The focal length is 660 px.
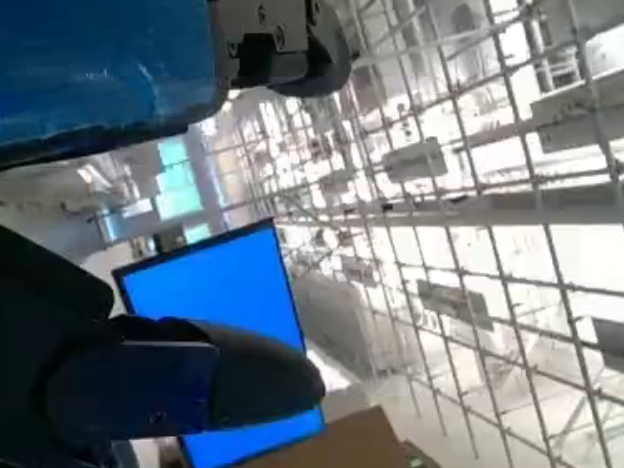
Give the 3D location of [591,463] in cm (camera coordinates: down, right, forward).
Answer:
(135.7, 163.2, 404.2)

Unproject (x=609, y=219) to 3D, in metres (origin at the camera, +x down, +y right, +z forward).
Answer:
(-0.070, 1.397, 3.278)

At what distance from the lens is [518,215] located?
4032 millimetres

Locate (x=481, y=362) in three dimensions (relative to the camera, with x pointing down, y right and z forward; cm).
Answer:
(93.1, 121.1, 490.0)

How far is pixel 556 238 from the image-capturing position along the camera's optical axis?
392.8 centimetres

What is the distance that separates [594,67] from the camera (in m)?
3.243

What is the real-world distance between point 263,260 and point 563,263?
9.537 feet

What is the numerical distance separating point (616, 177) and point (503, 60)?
931mm

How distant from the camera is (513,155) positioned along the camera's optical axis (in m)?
4.015

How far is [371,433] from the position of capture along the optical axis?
4518 millimetres

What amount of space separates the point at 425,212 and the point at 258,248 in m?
3.779

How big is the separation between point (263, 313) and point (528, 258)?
3138 mm

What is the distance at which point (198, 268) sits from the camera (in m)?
1.412

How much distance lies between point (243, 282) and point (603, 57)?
2452 mm

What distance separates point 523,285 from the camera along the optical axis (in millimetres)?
4345

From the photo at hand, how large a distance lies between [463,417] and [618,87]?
2941 millimetres

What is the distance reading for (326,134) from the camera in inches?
243.91

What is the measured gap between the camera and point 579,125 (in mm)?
3441
